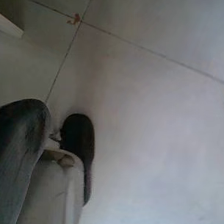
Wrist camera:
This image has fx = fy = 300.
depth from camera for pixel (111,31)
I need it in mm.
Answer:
About 628 mm.
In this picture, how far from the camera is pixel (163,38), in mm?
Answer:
I'd say 621 mm.
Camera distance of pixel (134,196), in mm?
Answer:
Roughly 655 mm from the viewpoint.
